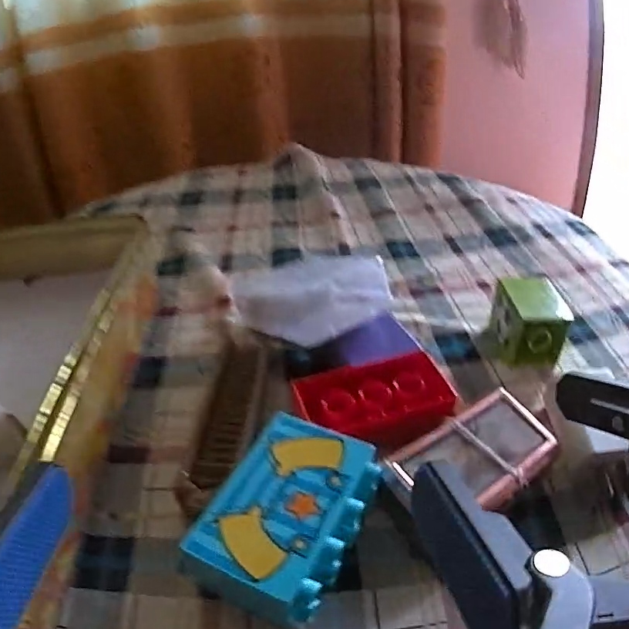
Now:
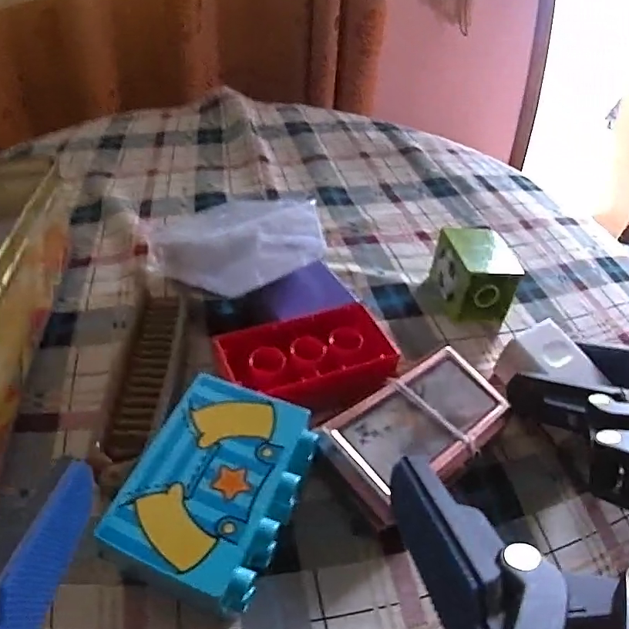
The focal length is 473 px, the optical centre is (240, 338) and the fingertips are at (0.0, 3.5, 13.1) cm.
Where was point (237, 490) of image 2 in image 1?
[308, 512]
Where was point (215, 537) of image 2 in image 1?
[287, 551]
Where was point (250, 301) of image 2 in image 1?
[325, 349]
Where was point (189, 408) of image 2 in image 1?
[268, 442]
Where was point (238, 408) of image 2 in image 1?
[312, 443]
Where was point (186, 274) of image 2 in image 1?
[266, 324]
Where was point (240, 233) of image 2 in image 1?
[315, 287]
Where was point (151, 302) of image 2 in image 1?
[234, 351]
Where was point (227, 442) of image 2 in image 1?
[302, 472]
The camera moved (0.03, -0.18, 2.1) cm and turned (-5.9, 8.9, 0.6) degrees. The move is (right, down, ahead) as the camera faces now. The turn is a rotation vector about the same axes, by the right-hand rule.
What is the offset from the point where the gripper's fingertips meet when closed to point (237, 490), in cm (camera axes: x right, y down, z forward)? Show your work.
Same point in image 1: (308, 512)
Lens distortion: too large to triangulate
Depth ≈ 12.1 cm
Right of the camera = (x - centre x) × depth / focal length = (237 - 240) × 12.1 / 473 = -0.1 cm
Down from the camera = (y - centre y) × depth / focal length = (490 - 338) × 12.1 / 473 = 3.9 cm
From the fingertips = (right, down, depth) - fingertips = (-0.1, 3.9, 12.1) - (0.0, 3.5, 13.1) = (-0.1, 0.4, -1.0) cm
Between the fingers? yes
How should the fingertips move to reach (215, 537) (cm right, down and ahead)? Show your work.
Same point in image 1: (287, 551)
Lens distortion: too large to triangulate
Depth ≈ 11.2 cm
Right of the camera ≈ -0.6 cm
Down from the camera ≈ 5.0 cm
From the fingertips = (right, down, depth) - fingertips = (-0.6, 5.0, 11.2) - (0.0, 3.5, 13.1) = (-0.6, 1.5, -1.9) cm
Between the fingers? maybe
